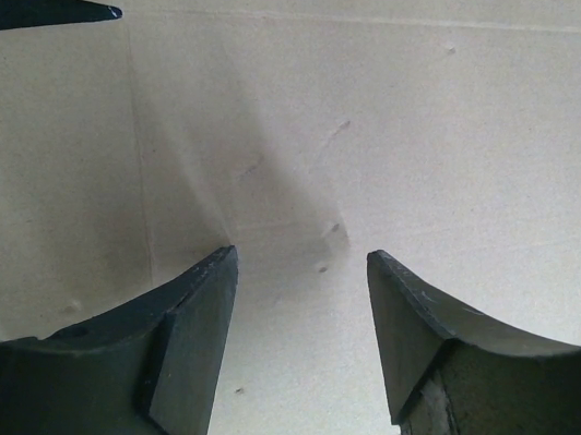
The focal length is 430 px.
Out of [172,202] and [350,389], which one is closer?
[172,202]

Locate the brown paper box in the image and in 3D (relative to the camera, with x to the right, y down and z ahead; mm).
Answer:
[411,104], at (46, -43, 160)

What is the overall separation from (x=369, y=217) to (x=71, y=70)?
0.365 feet

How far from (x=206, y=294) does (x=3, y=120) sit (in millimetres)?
75

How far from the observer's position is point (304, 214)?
0.15 metres

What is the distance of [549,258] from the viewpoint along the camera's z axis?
8.08 inches

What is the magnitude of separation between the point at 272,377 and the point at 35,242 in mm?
97

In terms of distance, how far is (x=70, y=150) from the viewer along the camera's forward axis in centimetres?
12.5

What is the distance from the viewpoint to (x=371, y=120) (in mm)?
156

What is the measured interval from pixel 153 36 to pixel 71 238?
0.217ft

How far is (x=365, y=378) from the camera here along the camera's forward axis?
183 millimetres

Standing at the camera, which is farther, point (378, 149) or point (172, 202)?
point (378, 149)

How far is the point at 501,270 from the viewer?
196 mm

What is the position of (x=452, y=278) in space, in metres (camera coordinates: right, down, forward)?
(0.072, 0.027, 0.187)

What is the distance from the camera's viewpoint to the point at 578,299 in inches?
8.65

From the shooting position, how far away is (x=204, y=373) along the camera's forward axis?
0.11 m

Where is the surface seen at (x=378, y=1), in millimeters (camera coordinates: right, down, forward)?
(31, -76, 146)

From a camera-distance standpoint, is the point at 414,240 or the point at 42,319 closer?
the point at 42,319
